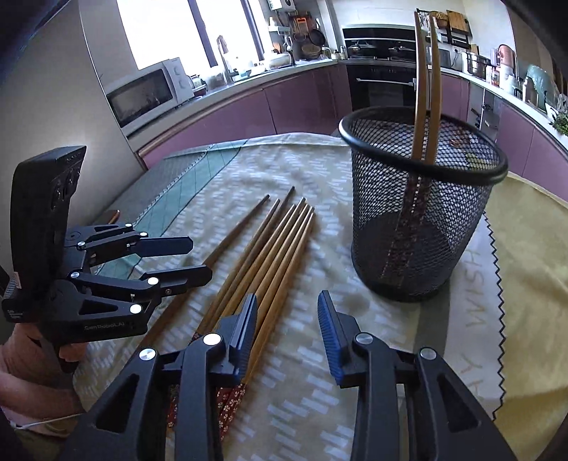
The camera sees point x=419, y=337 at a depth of 4.2 in.
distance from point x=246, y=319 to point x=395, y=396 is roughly 2.7 in
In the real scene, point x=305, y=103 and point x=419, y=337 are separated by 62.8 in, point to point.
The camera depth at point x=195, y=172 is 13.0 in.
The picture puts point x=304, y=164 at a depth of 10.1 in.
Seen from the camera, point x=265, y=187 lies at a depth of 9.7 in.
